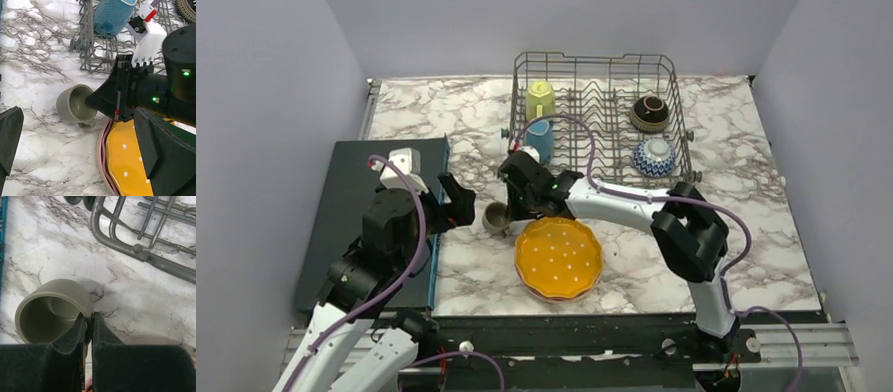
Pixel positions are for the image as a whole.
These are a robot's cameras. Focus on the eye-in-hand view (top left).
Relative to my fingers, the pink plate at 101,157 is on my right.
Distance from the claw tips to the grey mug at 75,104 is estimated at 9.1 inches.
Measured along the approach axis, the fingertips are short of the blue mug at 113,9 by 12.1 inches.
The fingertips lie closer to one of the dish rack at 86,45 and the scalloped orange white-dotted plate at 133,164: the dish rack.
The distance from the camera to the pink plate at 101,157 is 14.0 inches.
